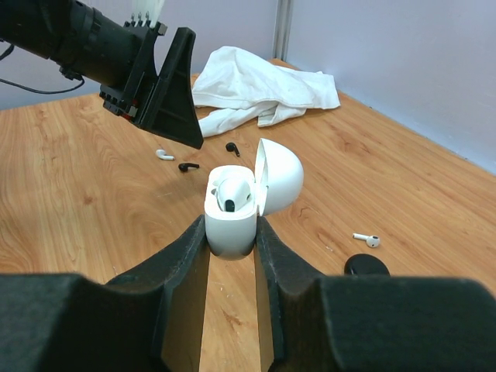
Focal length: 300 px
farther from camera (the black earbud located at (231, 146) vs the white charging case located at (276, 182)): black earbud
